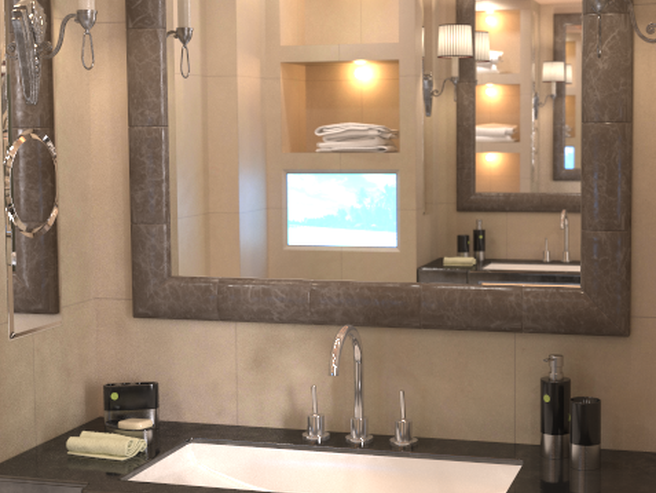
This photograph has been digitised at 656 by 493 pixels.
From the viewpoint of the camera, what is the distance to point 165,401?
2.86 metres

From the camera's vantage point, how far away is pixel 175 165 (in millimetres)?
2780

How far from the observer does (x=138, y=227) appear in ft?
9.19

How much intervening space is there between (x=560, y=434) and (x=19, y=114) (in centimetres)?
130

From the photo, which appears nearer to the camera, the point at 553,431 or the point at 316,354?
the point at 553,431

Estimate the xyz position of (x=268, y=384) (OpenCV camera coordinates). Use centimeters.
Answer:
(-13, 31, 278)

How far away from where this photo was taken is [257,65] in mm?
2695

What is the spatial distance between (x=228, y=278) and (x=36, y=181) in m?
0.47

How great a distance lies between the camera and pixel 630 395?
253 cm

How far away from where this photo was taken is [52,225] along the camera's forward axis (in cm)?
270

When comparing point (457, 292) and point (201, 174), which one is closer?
point (457, 292)

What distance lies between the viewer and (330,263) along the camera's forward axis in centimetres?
269

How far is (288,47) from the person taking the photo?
8.75 ft

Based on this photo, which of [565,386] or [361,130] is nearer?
[565,386]

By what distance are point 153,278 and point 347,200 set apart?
19.4 inches

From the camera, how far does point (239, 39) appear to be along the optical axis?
2.70 metres

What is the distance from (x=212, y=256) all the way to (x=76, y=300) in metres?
0.33

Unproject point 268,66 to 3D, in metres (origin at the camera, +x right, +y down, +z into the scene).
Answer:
(-0.13, -0.40, 2.69)

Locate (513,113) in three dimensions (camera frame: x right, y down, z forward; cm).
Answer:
(39, -28, 253)

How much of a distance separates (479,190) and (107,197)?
882 mm

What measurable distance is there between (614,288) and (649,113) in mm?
364
